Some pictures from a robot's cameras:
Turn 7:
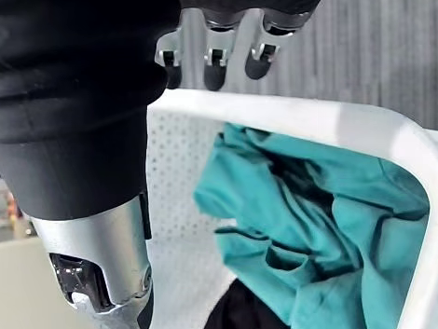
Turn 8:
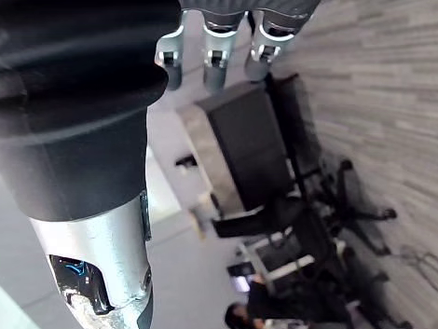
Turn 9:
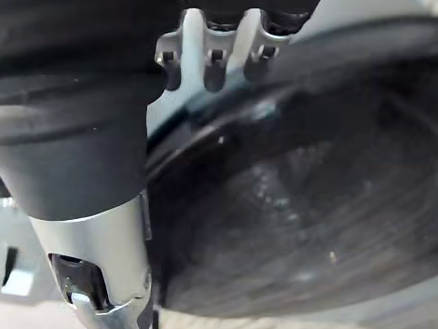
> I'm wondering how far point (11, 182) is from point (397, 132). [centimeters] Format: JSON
{"result_cm": 22.5}
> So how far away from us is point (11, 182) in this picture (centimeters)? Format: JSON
{"result_cm": 5.5}
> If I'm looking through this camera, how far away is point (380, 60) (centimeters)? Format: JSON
{"result_cm": 17.2}
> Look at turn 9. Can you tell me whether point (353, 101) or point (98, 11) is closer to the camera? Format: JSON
{"result": "point (98, 11)"}
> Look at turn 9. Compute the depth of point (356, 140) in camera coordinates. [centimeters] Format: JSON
{"result_cm": 20.6}
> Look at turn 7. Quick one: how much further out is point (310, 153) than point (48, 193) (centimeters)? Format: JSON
{"result_cm": 15.3}
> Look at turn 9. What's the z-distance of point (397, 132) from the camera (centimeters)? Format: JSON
{"result_cm": 20.7}
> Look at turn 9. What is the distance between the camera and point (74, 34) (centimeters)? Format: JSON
{"result_cm": 4.1}
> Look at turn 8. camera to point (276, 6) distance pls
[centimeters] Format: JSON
{"result_cm": 8.1}
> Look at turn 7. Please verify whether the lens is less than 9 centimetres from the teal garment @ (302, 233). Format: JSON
{"result": false}
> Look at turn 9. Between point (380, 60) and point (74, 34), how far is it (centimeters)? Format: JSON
{"result_cm": 17.9}
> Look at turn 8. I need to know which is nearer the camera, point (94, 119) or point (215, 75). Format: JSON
{"result": "point (94, 119)"}
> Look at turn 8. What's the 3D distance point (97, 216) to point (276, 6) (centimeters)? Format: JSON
{"result_cm": 7.4}
